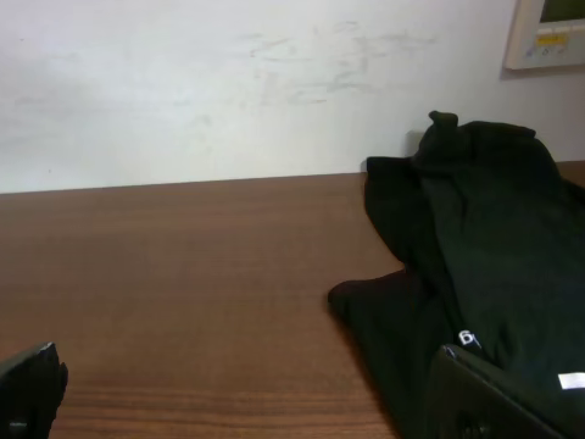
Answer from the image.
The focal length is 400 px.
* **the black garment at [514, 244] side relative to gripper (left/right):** right
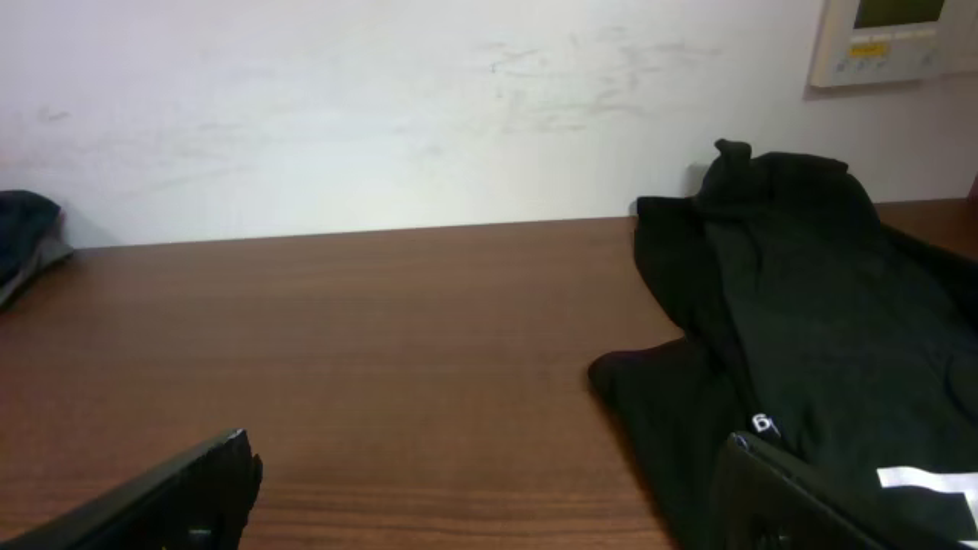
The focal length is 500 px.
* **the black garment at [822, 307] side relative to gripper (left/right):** right
